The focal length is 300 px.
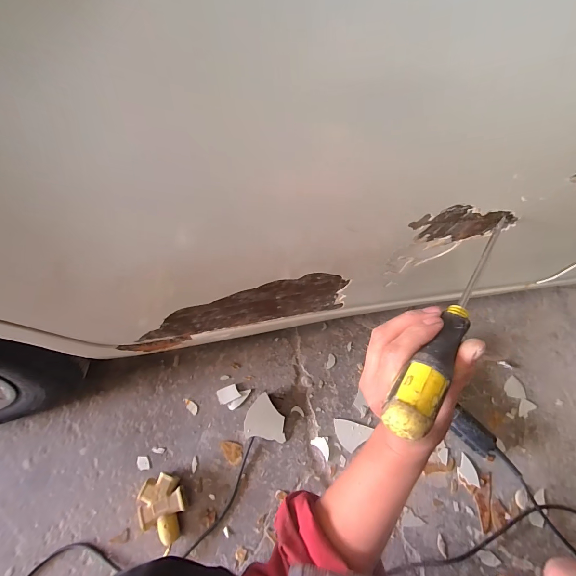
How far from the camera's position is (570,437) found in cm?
68.8

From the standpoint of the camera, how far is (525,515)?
1.995 feet

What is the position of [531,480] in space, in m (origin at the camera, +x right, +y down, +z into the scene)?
(0.517, 0.408, 0.644)

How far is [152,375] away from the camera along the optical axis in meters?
0.74

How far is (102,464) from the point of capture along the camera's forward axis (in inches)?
25.38

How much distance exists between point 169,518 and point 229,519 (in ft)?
0.38

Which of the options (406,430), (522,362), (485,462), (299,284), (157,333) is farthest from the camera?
(522,362)

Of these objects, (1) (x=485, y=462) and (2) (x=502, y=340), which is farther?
(2) (x=502, y=340)

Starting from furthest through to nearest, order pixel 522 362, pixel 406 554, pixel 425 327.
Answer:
1. pixel 522 362
2. pixel 406 554
3. pixel 425 327

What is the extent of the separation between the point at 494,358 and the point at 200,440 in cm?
75.3

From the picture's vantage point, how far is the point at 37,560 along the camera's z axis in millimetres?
562

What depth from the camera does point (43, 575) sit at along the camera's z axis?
556 mm

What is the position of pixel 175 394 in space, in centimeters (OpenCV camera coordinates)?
(-26.8, 25.5, 72.5)

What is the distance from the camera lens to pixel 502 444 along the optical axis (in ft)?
2.21

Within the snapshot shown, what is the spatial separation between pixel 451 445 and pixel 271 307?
1.821ft

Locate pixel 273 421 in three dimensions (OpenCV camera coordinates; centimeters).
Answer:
(-3.3, 29.7, 67.6)

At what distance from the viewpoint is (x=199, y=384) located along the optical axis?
2.406ft

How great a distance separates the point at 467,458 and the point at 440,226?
0.61m

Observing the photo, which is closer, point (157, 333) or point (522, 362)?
point (157, 333)

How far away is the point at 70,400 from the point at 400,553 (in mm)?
772

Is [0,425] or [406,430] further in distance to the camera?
[0,425]

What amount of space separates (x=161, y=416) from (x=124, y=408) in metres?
0.09

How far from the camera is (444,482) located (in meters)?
0.64
